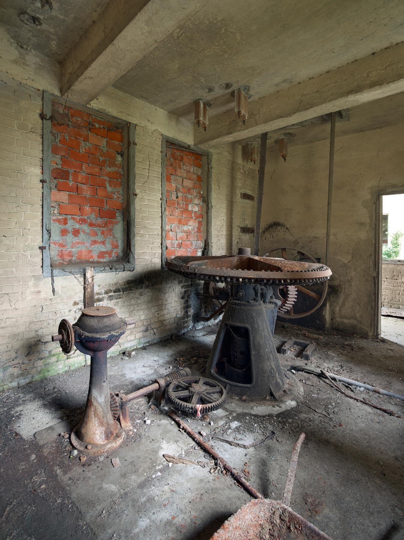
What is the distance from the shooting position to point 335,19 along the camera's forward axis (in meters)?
2.26

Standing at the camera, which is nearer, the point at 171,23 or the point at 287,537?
the point at 287,537

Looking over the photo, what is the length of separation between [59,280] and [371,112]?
446 cm

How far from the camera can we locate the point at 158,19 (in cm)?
187

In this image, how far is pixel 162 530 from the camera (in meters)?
1.36

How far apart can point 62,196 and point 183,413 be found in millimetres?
2484

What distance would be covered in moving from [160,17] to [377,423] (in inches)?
135

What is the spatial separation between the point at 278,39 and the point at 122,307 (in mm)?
3216

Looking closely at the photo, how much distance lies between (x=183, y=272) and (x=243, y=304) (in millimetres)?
653

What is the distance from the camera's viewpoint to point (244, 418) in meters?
2.23

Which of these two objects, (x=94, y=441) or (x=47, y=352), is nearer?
(x=94, y=441)

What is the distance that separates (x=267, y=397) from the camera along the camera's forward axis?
2430mm

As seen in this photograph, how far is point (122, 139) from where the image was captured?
3.45 meters

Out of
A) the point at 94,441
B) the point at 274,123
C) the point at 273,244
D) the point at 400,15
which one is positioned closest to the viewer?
the point at 94,441

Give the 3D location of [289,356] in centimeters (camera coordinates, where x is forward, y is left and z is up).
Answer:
(347, -110, -110)

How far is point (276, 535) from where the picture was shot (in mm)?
1258

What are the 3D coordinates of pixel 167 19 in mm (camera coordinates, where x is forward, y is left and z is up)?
(1883, 237, 1730)

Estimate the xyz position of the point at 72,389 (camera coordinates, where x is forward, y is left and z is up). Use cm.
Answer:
(260, 123, -114)

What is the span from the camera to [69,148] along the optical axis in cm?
298

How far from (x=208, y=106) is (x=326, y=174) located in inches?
90.9

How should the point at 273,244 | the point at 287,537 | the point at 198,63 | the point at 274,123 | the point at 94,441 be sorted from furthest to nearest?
1. the point at 273,244
2. the point at 274,123
3. the point at 198,63
4. the point at 94,441
5. the point at 287,537

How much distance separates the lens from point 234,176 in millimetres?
4977
